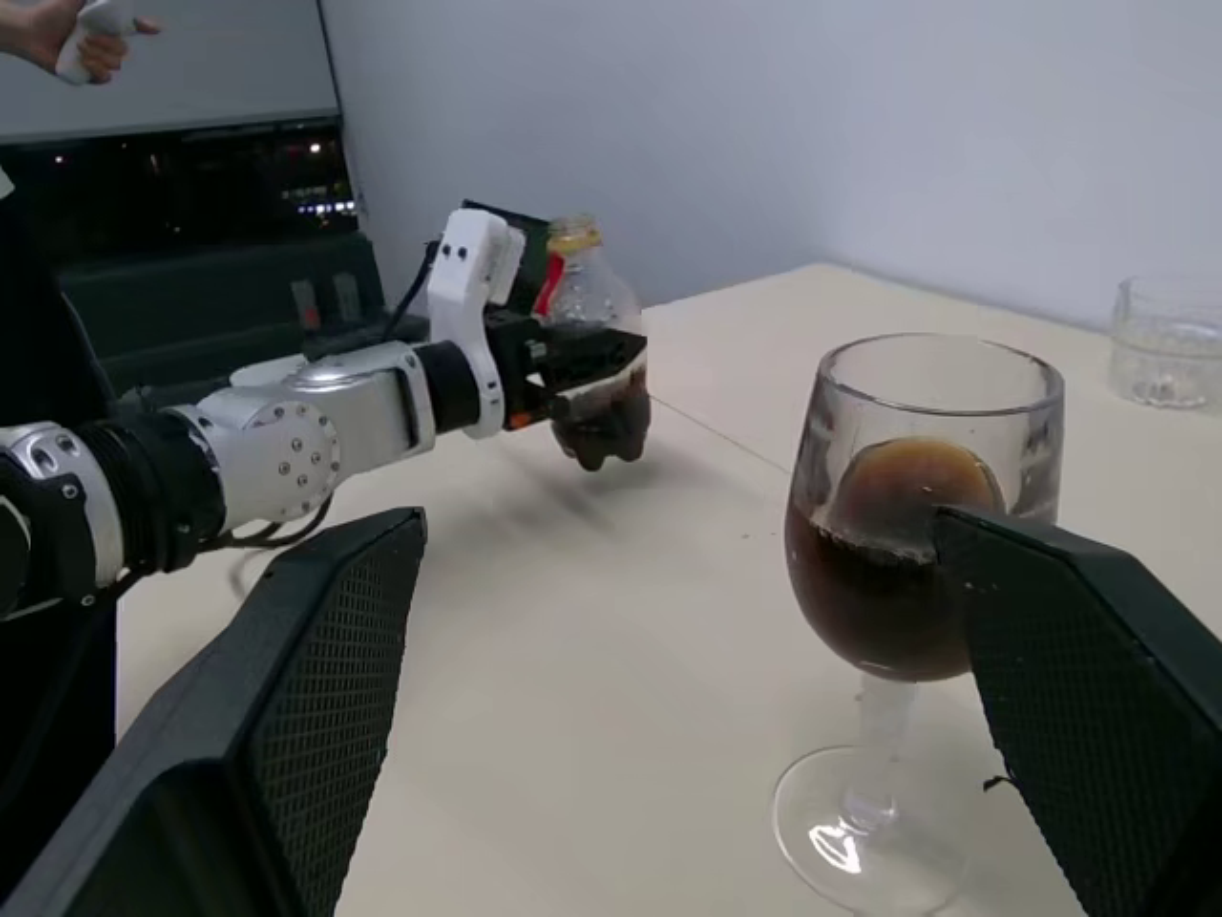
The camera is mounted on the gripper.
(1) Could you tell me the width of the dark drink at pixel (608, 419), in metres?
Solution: roughly 0.059 m
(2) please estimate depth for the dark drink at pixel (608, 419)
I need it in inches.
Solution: roughly 17.8 in
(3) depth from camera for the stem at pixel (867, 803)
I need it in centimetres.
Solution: roughly 26.9 cm
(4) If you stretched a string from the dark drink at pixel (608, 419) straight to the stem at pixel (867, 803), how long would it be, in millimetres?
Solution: roughly 252 mm
